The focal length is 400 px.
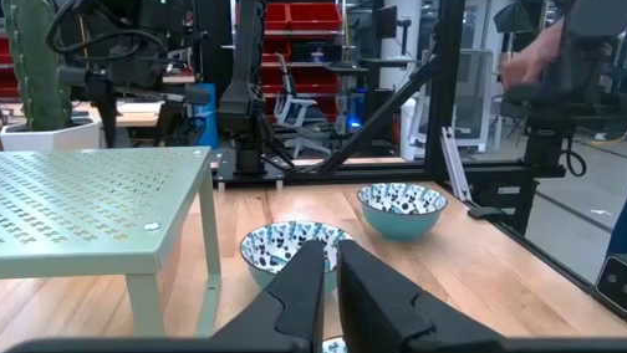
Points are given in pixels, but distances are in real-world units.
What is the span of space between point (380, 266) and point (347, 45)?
14.025 ft

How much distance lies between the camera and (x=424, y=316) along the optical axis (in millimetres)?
66

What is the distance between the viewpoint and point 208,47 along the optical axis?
4311 mm

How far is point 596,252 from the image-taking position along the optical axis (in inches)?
79.93

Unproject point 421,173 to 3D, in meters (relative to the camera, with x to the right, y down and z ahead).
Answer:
(0.213, -0.006, 0.811)

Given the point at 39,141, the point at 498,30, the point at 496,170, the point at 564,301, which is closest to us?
the point at 564,301

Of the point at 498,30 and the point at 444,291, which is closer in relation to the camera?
the point at 444,291

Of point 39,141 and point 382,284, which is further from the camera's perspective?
point 39,141

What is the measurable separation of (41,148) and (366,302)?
2.027 ft

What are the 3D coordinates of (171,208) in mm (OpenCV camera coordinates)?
(-90, 20, 250)

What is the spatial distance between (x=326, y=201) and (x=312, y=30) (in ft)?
13.125

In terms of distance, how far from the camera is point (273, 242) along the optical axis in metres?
0.431

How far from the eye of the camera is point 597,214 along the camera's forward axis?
2.477m

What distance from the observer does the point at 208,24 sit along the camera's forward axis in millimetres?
4243

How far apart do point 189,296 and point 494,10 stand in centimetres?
509.6

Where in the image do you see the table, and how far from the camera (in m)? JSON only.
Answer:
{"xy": [566, 290], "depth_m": 0.443}

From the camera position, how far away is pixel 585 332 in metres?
0.377

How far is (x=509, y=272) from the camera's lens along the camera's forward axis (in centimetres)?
47.8
